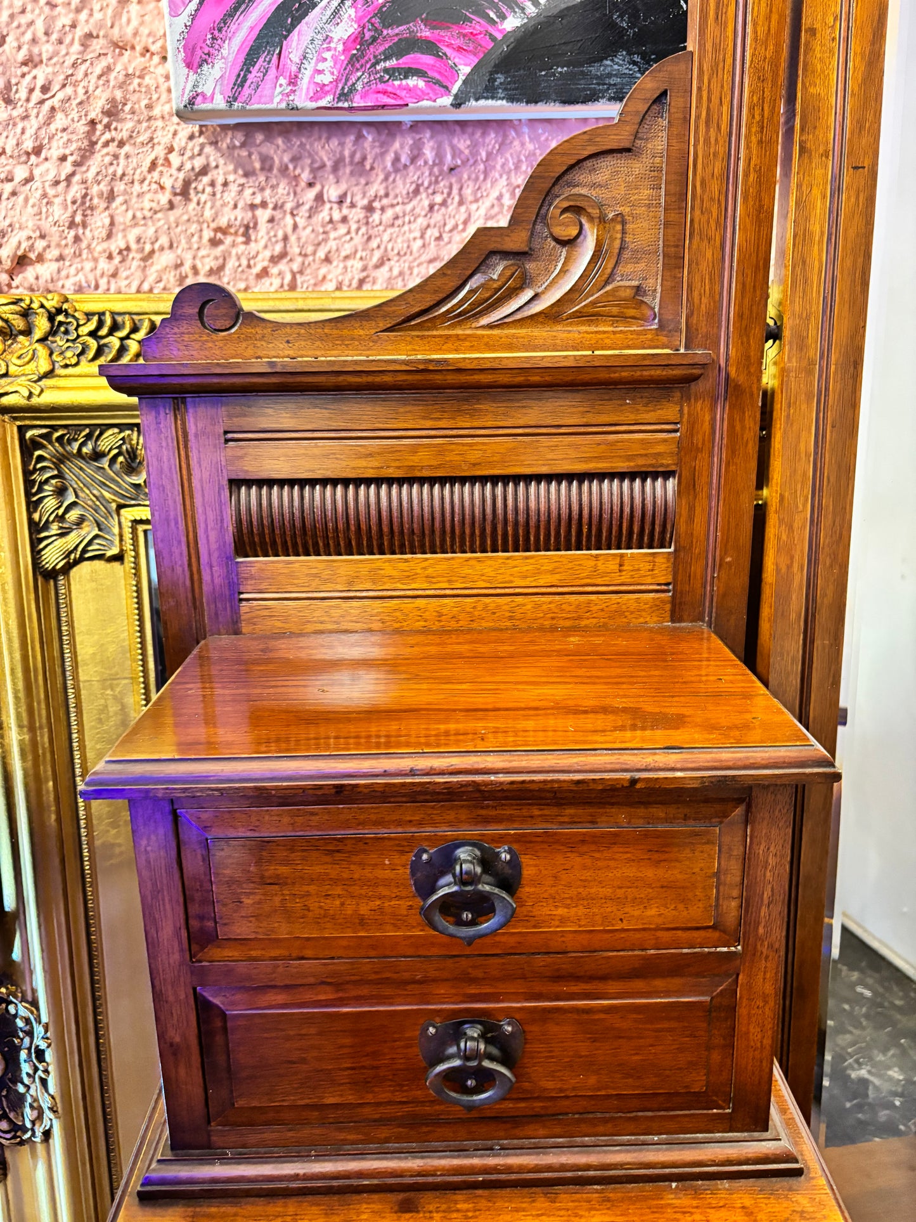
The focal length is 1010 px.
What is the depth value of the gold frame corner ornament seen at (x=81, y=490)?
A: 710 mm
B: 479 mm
A: 710 mm
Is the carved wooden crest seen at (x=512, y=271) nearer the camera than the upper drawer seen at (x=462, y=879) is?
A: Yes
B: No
B: No
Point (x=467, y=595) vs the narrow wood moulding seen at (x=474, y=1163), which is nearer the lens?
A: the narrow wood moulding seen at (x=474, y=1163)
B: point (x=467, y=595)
A: the narrow wood moulding seen at (x=474, y=1163)
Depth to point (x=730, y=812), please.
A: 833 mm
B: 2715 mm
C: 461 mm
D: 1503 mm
C: 461 mm
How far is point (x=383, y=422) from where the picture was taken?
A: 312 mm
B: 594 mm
B: 594 mm
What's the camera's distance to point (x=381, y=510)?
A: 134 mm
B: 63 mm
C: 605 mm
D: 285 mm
C: 605 mm
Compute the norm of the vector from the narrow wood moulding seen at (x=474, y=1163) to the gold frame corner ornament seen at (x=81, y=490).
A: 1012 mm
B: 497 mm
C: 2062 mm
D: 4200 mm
B: 497 mm
